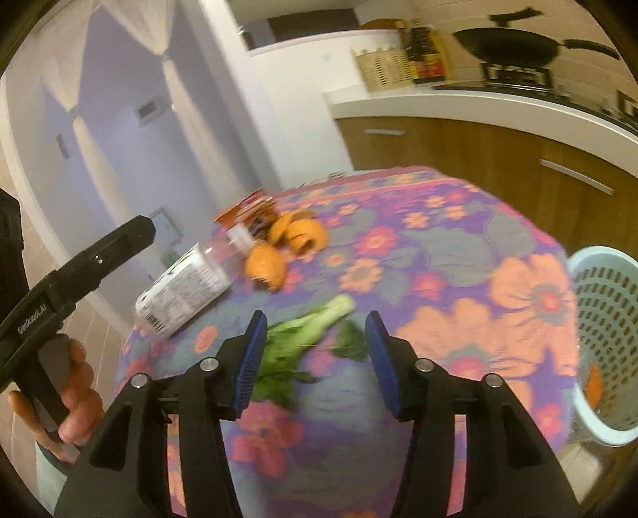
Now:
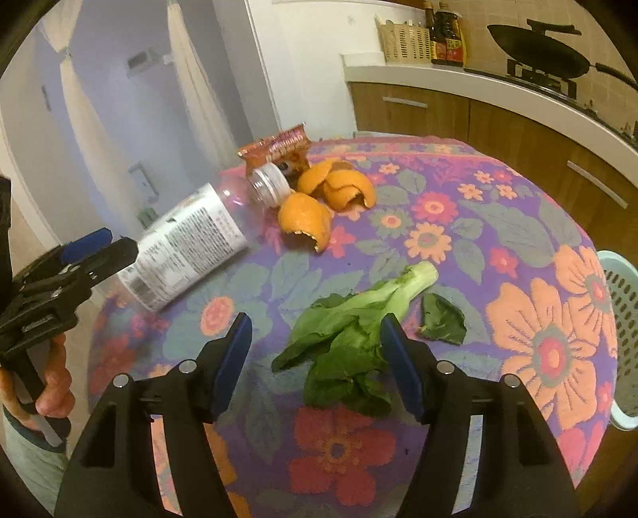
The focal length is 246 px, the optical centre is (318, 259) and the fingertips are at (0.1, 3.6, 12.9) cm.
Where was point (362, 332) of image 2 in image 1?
[278, 347]
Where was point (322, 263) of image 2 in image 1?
[276, 299]
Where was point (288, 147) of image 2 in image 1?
[254, 208]
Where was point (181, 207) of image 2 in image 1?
[178, 262]
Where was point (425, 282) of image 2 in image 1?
[340, 311]
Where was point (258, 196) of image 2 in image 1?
[232, 250]
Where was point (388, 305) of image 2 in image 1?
[302, 330]
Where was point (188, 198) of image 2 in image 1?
[182, 256]
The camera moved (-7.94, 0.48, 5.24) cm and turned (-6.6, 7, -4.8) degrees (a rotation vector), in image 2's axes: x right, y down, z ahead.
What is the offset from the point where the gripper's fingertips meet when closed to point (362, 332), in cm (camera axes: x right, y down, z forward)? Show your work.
Match in image 1: (278, 347)
Lens distortion: small
With the camera's turn undone = (278, 347) rotated by (6.6, -7, 4.8) degrees = (242, 313)
Shift in x = 242 - 362 = -120 px
Pixels from centre = 242 - 318 = -76 px
Depth = (focal length * move right - pixels from centre * move ahead) / shift = (246 * (-7.94) - (-76) * 5.24) / (-120) = (-1953.24 - (-398.24)) / (-120) = -1555 / (-120) = 13.0 cm
Right of the camera ≈ 2.4 cm
Down from the camera ≈ 4.0 cm
From the fingertips = (right, down, depth) - fingertips = (2.4, 4.0, 13.0) - (0.1, 3.6, 12.9) = (2.3, 0.4, 0.1) cm
Is that point where the fingertips would close? maybe
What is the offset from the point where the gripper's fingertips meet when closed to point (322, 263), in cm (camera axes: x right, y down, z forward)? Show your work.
Match in image 1: (276, 299)
Lens distortion: small
With the camera's turn undone = (276, 299) rotated by (6.6, -7, 4.8) degrees = (243, 266)
Shift in x = 243 - 322 = -79 px
Pixels from centre = 243 - 318 = -75 px
Depth = (focal length * move right - pixels from centre * move ahead) / shift = (246 * (-7.94) - (-75) * 5.24) / (-79) = (-1953.24 - (-393)) / (-79) = -1560.24 / (-79) = 19.7 cm
Right of the camera = (x - centre x) * depth / focal length = (322 - 318) * 19.7 / 246 = 0.3 cm
Down from the camera = (y - centre y) * depth / focal length = (263 - 259) * 19.7 / 246 = 0.3 cm
From the fingertips = (right, down, depth) - fingertips = (0.3, 0.3, 19.7) - (0.1, 3.6, 12.9) = (0.2, -3.3, 6.8) cm
Is that point where the fingertips would close? no
